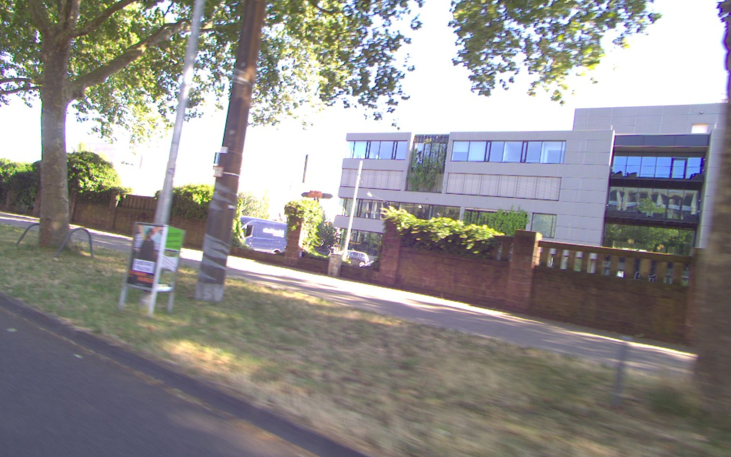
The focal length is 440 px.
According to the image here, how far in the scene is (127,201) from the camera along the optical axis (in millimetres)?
25932

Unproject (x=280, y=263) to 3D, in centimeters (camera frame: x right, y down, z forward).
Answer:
(-368, 147, 1908)

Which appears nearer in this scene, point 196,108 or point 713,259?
point 713,259

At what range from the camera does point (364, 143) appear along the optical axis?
5922 cm

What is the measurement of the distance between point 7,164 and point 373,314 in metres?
37.2

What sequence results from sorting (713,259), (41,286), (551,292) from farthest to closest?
(551,292)
(41,286)
(713,259)

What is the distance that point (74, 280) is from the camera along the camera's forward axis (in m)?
7.89

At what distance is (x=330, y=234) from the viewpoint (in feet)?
244

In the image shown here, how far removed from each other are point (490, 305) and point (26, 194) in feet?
119

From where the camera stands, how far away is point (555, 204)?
4583 cm

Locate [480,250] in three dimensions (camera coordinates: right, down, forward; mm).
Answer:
(3792, 686, 14682)

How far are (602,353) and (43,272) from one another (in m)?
10.9

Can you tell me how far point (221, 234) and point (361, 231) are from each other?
163 ft

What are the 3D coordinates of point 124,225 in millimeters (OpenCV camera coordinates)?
(-13873, -179, 25556)

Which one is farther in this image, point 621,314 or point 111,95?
point 111,95

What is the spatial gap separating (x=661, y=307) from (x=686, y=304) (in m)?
0.57

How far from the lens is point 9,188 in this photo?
3339 cm

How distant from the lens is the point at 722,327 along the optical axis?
4474mm

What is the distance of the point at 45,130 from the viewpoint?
38.5 ft

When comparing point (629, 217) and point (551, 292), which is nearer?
point (551, 292)

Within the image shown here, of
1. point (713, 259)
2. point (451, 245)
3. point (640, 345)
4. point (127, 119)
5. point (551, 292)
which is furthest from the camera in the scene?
point (127, 119)

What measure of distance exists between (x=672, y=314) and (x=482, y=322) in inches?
219

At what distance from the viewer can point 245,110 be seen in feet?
28.1
